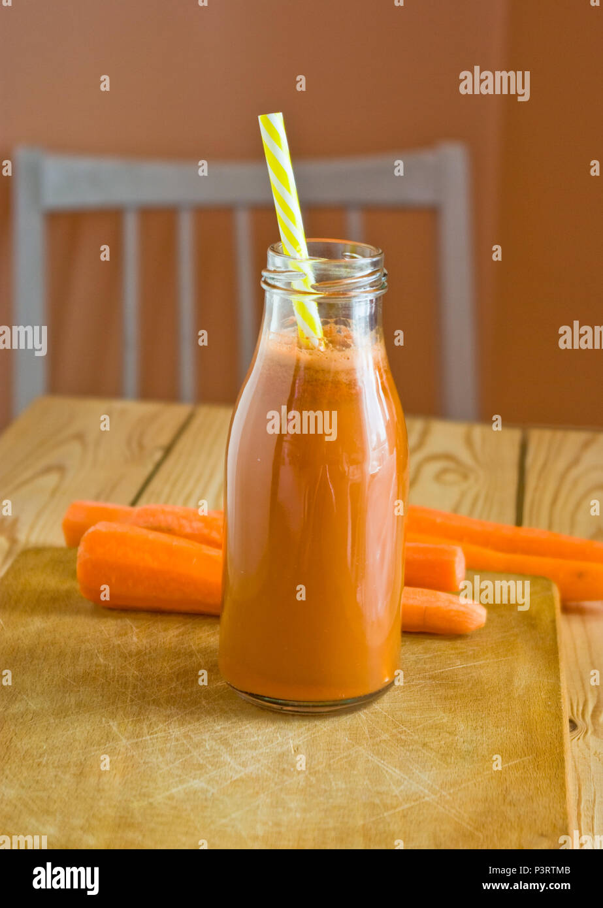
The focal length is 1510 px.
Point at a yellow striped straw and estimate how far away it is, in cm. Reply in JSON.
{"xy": [289, 217], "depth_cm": 53.6}
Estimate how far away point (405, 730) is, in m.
0.56
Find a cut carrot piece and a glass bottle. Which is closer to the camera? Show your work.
Cut carrot piece: at (144, 519), depth ≈ 66.0 cm
Glass bottle: at (317, 494), depth ≈ 54.3 cm
Compare the depths: 54.3 < 66.0
Closer to the camera: glass bottle
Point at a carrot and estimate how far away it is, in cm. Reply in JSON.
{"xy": [197, 580], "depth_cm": 62.8}
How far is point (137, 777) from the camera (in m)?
0.54
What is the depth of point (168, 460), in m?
0.83
